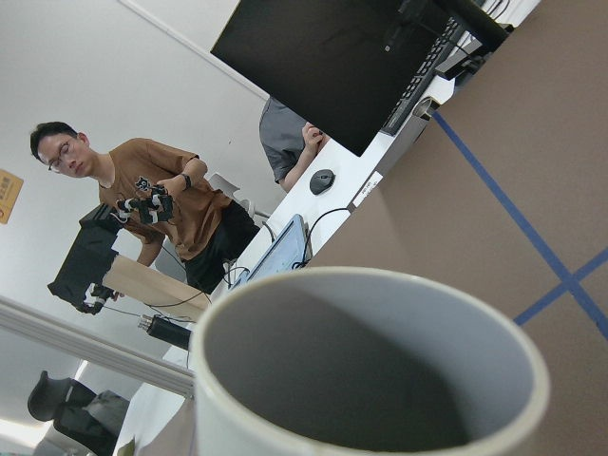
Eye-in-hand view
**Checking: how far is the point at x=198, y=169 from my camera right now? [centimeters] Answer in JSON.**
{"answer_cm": 195.5}

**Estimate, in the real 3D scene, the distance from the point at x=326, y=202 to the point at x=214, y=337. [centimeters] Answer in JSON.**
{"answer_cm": 109.7}

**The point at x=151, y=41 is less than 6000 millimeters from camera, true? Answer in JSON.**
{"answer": true}

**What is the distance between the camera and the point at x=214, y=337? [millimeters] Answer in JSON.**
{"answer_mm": 121}

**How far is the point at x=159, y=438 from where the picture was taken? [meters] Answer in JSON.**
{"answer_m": 1.130}

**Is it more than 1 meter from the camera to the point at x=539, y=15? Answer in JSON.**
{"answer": false}

